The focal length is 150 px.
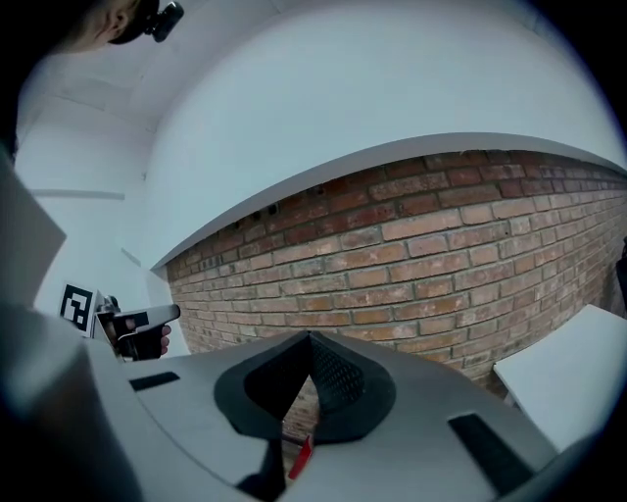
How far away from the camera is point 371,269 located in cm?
40.3

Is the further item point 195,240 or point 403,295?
point 195,240

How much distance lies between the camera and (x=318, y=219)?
450 mm

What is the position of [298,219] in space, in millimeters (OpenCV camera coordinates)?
(-46, -117, 475)

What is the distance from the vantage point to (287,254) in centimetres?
49.9

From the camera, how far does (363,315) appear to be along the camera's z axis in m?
0.416

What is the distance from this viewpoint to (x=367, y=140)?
0.816ft

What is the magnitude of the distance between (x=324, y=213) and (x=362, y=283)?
239mm

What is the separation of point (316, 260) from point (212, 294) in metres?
0.623

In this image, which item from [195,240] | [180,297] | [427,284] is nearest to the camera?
[427,284]

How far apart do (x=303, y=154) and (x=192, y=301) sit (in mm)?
1058

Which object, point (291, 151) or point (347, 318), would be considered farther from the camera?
point (347, 318)

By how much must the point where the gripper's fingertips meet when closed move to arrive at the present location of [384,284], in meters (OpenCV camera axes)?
(0.210, 0.031, 0.285)

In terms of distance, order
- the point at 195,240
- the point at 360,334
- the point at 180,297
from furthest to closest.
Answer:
the point at 180,297 → the point at 195,240 → the point at 360,334

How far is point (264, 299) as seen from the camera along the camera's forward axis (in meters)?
0.552

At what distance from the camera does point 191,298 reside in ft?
2.620

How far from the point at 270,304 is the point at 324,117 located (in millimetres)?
607

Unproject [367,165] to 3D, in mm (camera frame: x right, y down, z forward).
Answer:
(136, -221, 321)

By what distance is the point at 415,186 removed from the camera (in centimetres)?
34.1

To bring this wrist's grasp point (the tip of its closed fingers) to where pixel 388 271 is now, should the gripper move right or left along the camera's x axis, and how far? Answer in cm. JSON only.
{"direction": "right", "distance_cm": 21.8}

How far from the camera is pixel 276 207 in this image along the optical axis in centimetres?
50.2

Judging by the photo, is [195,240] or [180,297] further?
[180,297]

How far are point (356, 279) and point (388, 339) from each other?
0.216m

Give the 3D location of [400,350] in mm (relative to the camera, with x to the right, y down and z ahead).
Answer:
(273, 297, 376)

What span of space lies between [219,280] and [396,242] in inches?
29.57

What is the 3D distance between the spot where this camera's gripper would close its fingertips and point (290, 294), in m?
0.415

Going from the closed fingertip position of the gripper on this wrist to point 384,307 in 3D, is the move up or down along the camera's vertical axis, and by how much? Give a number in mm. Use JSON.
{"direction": "down", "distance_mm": 98}
